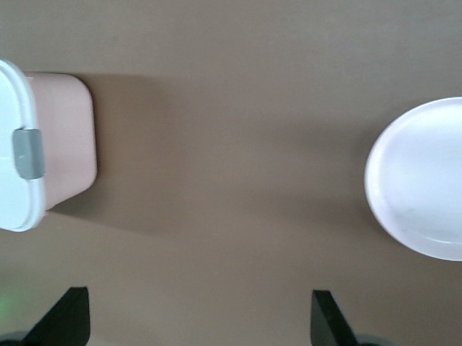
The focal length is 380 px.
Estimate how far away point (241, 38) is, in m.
0.493
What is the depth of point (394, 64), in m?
0.426
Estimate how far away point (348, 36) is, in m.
0.440
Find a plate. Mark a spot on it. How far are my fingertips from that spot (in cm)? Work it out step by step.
Where the fingertips would meet: pixel (203, 298), depth ≈ 16.4 cm
Plate: pixel (453, 166), depth ≈ 42.0 cm
Forward = object depth - fingertip depth = 42.0 - 16.4 = 25.6 cm
Right of the fingertips ≈ 26.2 cm
Down from the fingertips ≈ -5.3 cm
Total distance = √(forward² + right² + down²) = √(25.6² + 26.2² + (-5.3)²) = 37.0 cm
